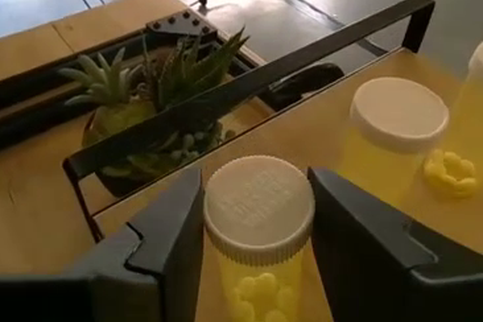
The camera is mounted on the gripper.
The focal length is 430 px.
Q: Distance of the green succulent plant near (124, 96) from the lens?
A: around 32.2 centimeters
